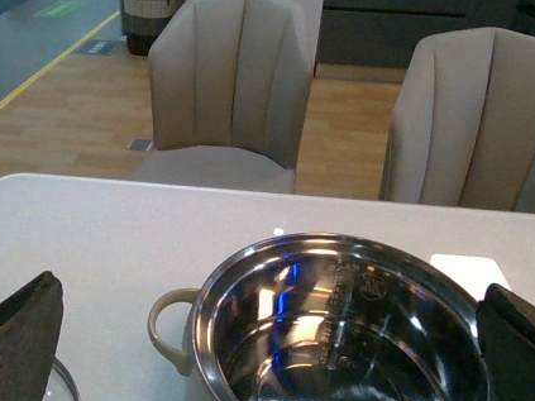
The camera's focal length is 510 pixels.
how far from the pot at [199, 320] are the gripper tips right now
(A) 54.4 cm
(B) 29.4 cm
B
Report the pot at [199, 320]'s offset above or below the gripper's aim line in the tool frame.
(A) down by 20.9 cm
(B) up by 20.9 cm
A
